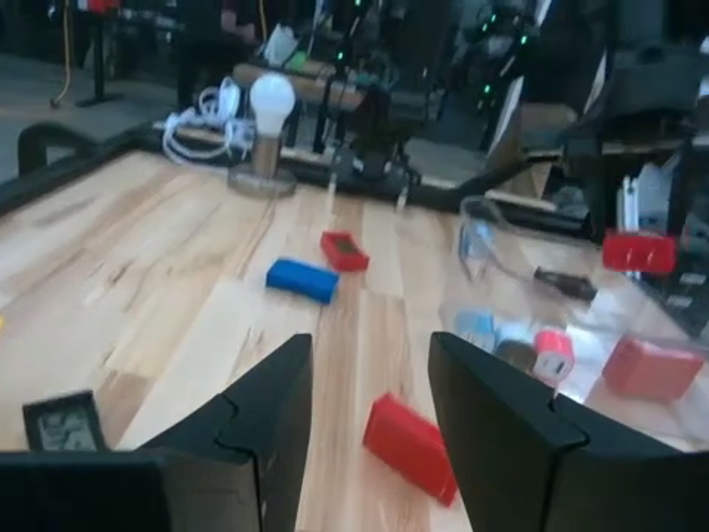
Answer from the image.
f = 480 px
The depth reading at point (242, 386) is 3.0 inches.
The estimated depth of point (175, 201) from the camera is 22.7 inches.
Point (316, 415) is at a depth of 12.3 inches.
